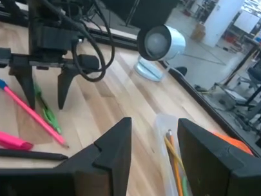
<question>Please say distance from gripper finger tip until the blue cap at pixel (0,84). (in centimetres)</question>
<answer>35 cm.</answer>
